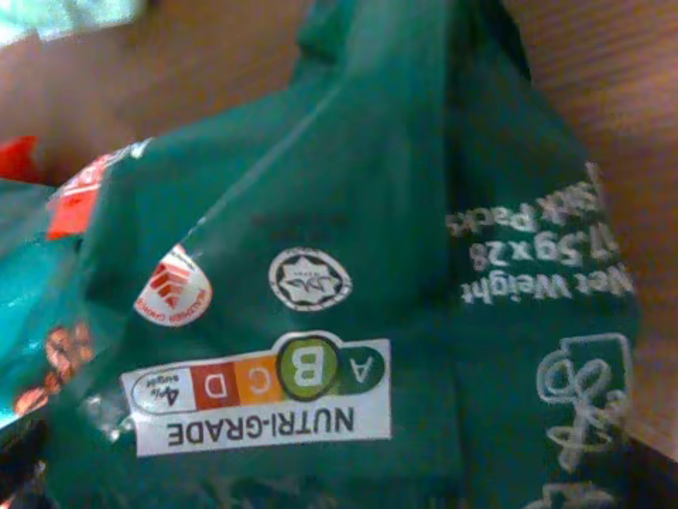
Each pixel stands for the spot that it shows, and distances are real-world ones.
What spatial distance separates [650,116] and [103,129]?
0.180 meters

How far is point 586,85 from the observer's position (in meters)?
0.101

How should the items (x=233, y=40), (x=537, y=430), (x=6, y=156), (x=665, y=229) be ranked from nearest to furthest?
(x=537, y=430) → (x=665, y=229) → (x=233, y=40) → (x=6, y=156)

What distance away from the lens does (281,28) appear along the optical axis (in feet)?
0.447

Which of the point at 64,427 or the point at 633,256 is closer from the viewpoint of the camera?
the point at 64,427

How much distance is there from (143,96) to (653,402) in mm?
179

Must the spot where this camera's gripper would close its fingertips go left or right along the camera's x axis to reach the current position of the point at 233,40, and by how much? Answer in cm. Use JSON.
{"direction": "left", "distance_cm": 2.8}

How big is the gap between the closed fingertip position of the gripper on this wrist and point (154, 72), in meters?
0.136

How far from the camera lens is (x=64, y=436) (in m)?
0.070

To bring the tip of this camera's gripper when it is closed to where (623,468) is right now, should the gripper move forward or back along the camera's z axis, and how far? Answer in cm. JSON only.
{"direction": "back", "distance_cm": 2.4}

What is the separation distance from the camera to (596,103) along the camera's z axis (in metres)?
0.101

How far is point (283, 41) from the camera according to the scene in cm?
13.6

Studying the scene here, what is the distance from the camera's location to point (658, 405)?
0.100 metres

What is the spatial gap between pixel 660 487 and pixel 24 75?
262 millimetres

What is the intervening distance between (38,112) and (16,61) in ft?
0.104

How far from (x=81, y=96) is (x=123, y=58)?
0.099 ft

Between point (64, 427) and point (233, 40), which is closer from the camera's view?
point (64, 427)

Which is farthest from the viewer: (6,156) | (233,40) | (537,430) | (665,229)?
(6,156)

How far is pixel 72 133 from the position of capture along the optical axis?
0.188 meters

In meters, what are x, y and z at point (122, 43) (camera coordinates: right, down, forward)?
(-0.084, -0.081, 0.170)

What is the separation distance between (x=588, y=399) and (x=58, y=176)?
0.211 m

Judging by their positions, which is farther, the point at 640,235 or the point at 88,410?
the point at 640,235

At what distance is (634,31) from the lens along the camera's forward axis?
0.318 ft

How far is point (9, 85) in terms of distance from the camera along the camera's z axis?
211 mm

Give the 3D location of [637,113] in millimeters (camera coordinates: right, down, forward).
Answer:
(62, -29, 98)

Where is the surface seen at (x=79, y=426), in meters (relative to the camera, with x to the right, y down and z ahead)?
(-0.041, 0.027, 0.069)

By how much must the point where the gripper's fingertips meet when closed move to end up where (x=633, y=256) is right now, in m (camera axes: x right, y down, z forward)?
(0.068, -0.034, 0.005)
